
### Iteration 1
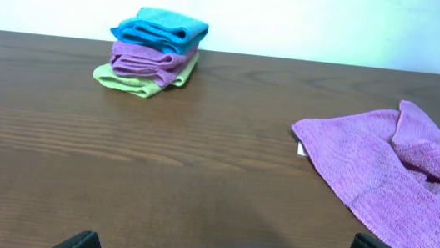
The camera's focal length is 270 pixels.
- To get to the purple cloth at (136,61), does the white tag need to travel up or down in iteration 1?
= up

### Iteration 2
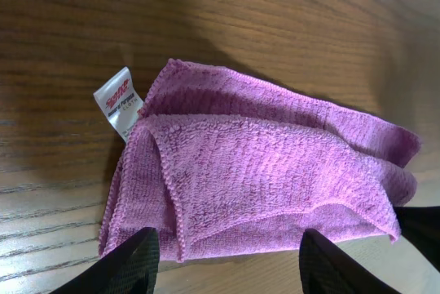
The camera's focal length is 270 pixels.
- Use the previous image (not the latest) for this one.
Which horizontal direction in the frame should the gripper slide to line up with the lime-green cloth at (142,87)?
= left
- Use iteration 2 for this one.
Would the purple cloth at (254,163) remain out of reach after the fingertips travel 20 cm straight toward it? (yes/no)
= No.
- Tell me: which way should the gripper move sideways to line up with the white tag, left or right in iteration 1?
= right
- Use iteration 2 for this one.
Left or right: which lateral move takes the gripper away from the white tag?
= right
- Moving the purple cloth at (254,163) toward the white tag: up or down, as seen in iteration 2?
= up
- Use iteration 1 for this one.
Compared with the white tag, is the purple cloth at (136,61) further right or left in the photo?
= left
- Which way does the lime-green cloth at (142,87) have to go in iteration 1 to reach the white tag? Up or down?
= down
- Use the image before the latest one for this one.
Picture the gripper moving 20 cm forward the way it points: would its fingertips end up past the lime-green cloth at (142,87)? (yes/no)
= No.
